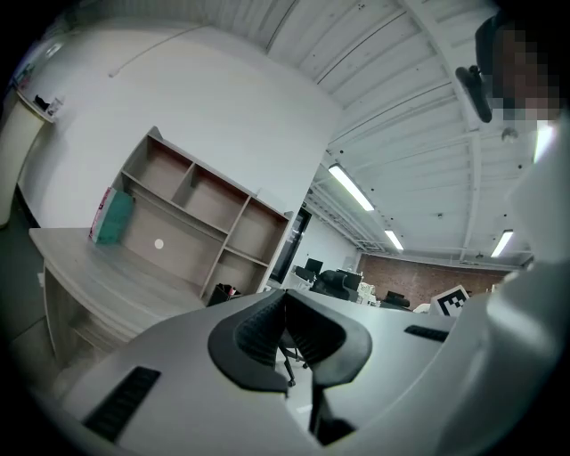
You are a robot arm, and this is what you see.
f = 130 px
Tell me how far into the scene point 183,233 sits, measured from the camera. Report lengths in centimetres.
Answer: 59.5
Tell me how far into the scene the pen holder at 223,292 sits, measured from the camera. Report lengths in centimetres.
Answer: 47.2
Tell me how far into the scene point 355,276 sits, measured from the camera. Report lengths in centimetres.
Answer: 224.4
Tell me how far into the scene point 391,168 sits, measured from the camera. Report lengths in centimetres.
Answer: 172.9
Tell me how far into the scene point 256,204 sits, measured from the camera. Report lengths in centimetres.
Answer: 71.1
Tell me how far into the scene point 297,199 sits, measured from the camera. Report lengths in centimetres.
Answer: 91.5
